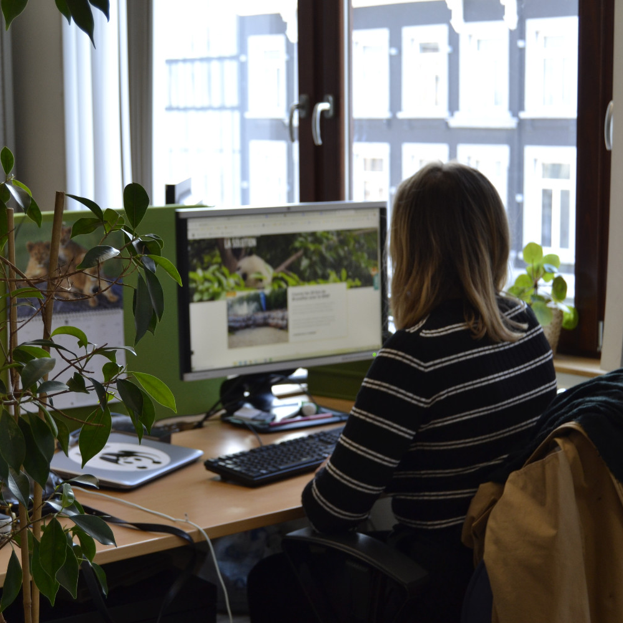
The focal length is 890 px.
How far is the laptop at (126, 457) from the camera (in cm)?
182.0
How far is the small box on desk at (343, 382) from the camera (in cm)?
235.9
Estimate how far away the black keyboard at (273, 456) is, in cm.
183.0
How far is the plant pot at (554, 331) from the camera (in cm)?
227.5
